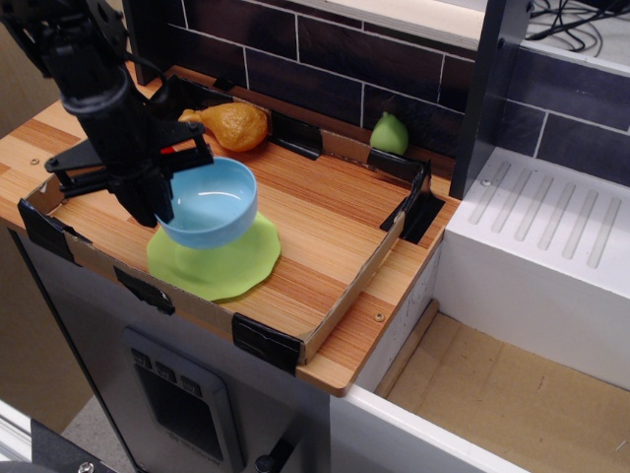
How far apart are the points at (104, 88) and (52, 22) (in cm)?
4.9
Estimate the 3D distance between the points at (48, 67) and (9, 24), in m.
0.029
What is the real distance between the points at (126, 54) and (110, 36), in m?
0.024
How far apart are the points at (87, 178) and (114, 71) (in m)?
0.086
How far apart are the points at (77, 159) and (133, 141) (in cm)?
4.3
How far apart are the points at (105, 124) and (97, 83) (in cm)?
3.0
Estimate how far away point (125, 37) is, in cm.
34.5
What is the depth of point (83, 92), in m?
0.333
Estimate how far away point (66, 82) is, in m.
0.326
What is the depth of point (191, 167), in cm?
40.2
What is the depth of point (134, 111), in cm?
36.7
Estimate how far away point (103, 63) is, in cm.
32.4
